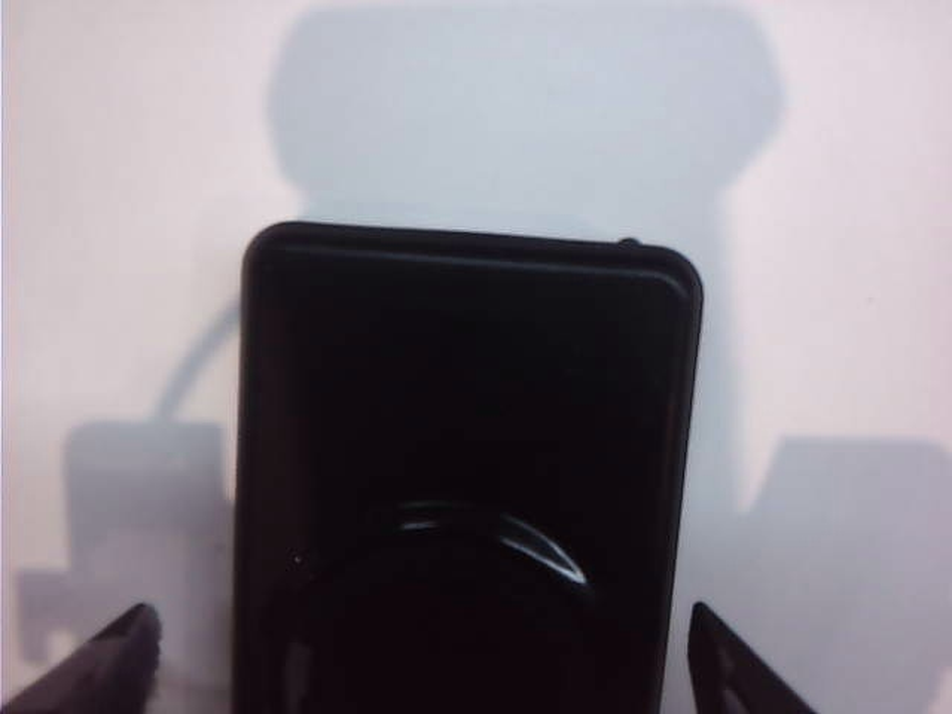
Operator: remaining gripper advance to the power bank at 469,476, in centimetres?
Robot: 1.4
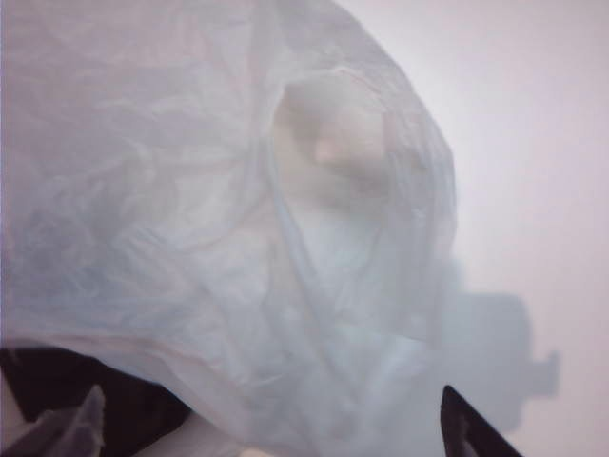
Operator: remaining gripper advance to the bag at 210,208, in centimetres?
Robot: 12.7
